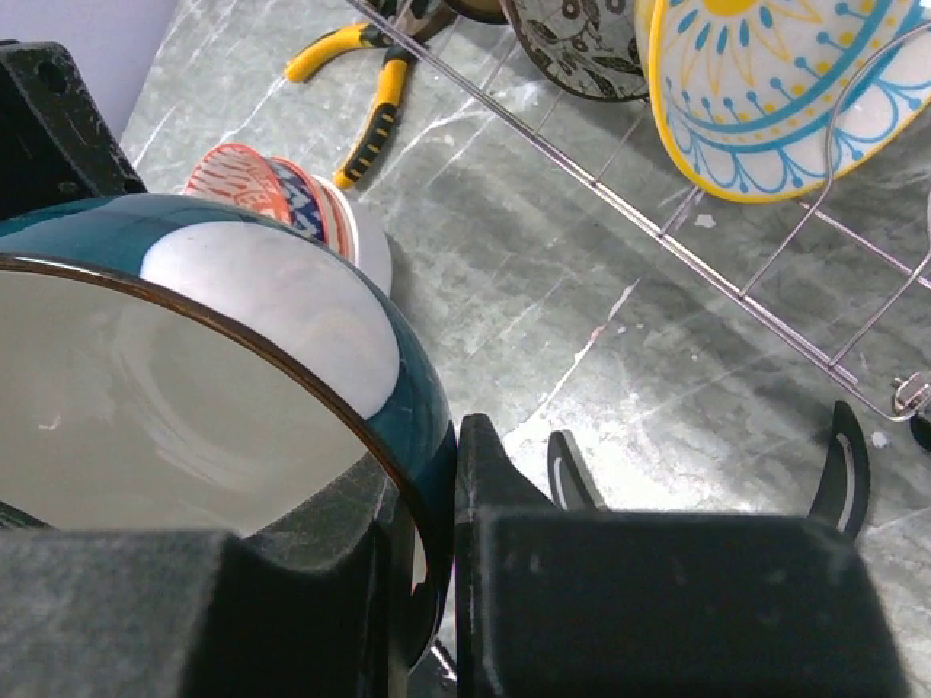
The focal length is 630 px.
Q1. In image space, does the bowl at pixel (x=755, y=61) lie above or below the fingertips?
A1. Above

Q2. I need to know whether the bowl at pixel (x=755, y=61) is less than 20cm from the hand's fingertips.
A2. Yes

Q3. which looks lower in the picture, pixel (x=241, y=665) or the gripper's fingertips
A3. Pixel (x=241, y=665)

